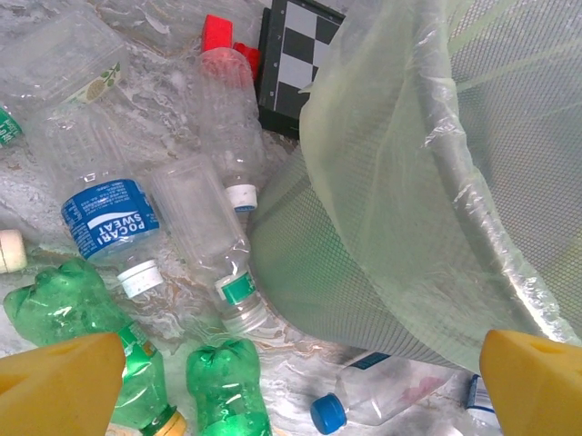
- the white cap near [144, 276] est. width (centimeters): 2.0
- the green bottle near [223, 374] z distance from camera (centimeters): 28.4
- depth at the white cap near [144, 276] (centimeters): 28.4
